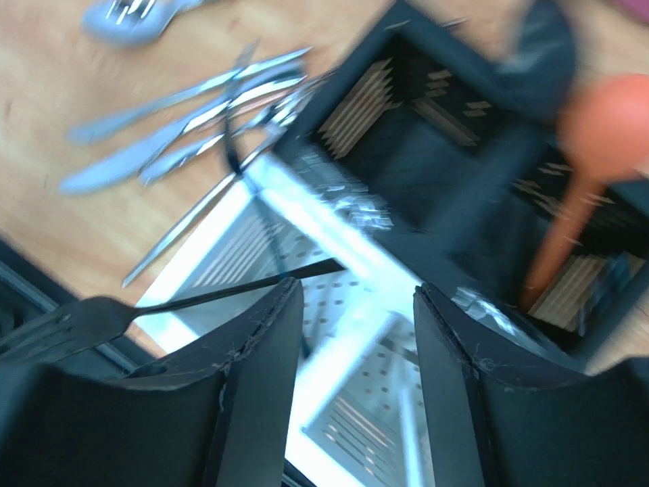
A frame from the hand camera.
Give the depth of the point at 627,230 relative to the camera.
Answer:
21.0 centimeters
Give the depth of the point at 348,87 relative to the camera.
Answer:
21.9 centimeters
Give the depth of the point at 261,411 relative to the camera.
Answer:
9.3 centimeters
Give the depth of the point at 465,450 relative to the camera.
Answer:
7.4 centimeters
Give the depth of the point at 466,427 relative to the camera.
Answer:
7.4 centimeters
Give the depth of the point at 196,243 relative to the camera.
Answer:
22.5 centimeters
